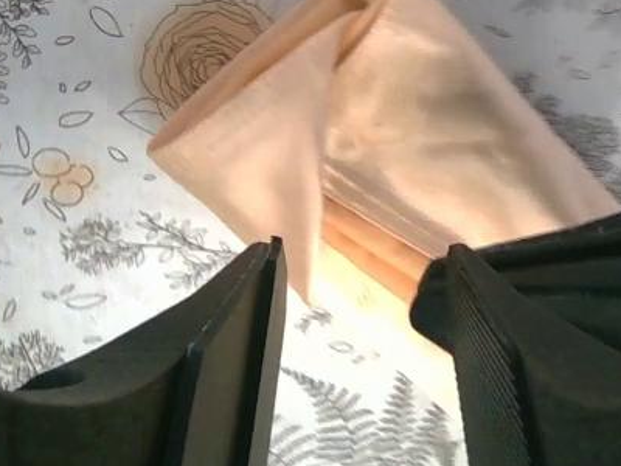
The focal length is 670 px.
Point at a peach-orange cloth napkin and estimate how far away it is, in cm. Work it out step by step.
Position in the image: (360, 143)
Opposite edges: (294, 286), (496, 67)
Apparent size = √((496 − 294)² + (286 − 67)²) = 298 px
Actual size ≈ 8.8 cm
Distance from the camera = focal length × actual size ÷ apparent size = 670 × 8.8 ÷ 298 = 19.8 cm
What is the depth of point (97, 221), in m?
0.193
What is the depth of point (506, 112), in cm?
19.7
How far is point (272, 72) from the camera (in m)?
0.168
